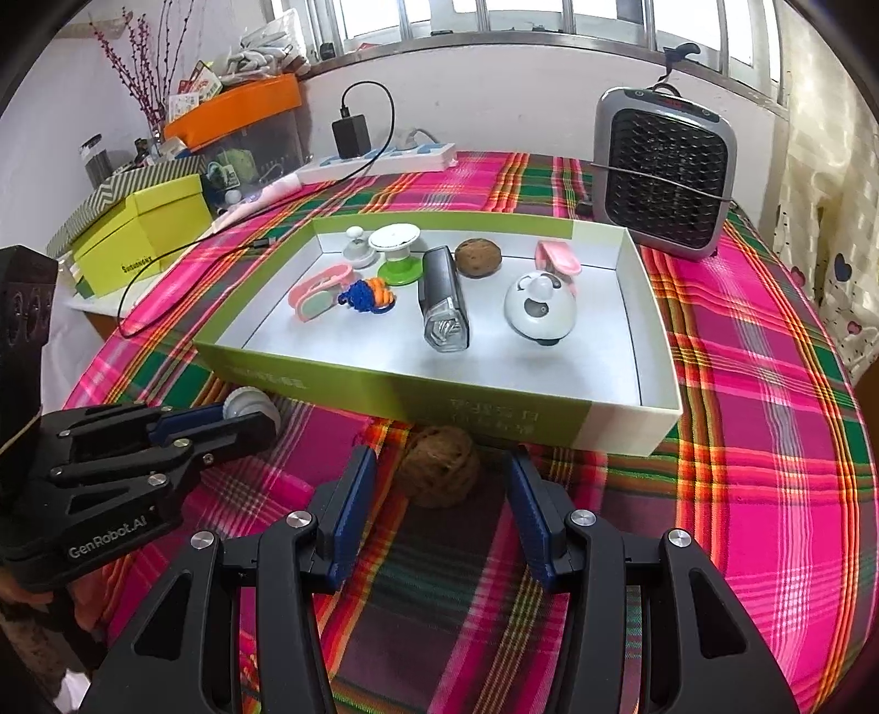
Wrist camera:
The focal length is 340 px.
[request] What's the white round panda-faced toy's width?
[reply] ~40 millimeters
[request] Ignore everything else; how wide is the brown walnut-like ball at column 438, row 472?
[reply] ~27 millimeters
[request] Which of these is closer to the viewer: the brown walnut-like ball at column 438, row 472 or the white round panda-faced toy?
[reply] the brown walnut-like ball
